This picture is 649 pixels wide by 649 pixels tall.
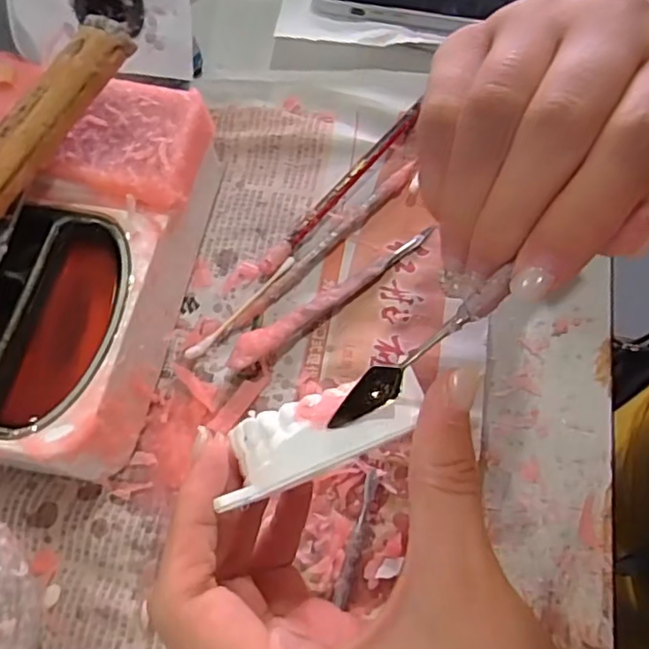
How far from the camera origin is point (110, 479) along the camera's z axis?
0.282 m

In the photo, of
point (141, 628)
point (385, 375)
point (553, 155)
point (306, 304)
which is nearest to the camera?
point (553, 155)

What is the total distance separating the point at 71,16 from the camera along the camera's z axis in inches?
12.79

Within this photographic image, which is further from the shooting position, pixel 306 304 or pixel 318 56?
pixel 318 56

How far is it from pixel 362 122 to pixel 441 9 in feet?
0.333

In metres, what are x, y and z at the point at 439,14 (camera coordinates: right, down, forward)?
(0.076, -0.203, 0.396)

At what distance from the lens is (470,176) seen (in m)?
0.163

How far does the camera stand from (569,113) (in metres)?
0.146

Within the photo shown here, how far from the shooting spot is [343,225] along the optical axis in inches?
13.28

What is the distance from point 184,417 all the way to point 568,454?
0.184 metres

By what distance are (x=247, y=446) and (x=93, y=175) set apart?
0.173 m

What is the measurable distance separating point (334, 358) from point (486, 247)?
0.152 metres

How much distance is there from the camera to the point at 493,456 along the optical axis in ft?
0.936

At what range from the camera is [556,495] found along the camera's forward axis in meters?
0.277

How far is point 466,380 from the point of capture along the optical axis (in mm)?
163

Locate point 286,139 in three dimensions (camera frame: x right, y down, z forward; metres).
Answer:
(-0.023, -0.112, 0.365)

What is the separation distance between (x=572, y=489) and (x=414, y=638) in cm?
15.3

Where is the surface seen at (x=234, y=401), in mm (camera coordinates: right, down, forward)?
(-44, 38, 294)

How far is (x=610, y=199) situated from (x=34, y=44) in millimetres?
294

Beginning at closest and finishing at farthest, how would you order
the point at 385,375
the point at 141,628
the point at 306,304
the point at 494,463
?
the point at 385,375 < the point at 141,628 < the point at 494,463 < the point at 306,304

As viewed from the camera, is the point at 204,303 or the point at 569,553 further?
the point at 204,303

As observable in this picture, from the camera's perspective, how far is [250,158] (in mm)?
367

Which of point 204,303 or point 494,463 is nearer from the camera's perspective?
point 494,463
